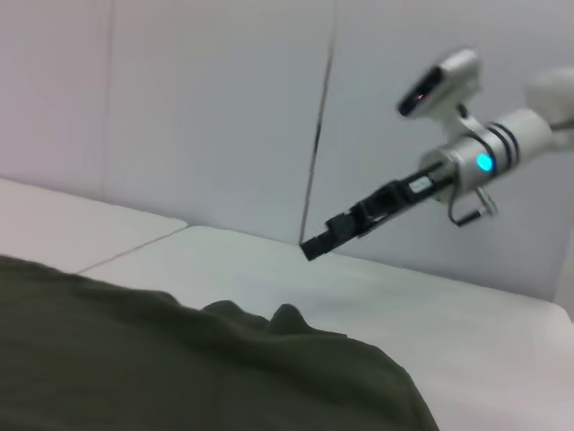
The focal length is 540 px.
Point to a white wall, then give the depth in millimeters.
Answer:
(207, 107), 849 millimeters

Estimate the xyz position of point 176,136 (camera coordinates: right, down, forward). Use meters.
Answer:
(-0.167, -0.131, 0.876)

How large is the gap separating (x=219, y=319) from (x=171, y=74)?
0.488 metres

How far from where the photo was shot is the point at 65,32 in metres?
0.888

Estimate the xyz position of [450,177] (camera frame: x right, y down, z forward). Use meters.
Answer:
(0.169, -0.041, 0.545)

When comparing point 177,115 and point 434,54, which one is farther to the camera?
point 177,115

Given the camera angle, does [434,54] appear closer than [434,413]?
No

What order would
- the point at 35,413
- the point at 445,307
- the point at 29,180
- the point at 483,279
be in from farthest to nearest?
the point at 29,180 > the point at 483,279 > the point at 445,307 > the point at 35,413

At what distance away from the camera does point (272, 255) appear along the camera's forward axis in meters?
0.792

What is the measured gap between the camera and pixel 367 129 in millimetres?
787

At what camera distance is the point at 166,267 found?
2.257 feet

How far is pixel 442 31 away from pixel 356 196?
0.824ft

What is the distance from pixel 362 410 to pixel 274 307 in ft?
0.682

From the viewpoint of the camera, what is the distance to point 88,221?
81.7 centimetres

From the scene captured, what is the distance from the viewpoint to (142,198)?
0.919 m

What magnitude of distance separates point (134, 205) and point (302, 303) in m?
0.416

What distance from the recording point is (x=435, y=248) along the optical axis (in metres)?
0.798

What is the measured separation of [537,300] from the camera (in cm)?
75.8

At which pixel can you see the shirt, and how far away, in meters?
[178, 369], 0.445 meters
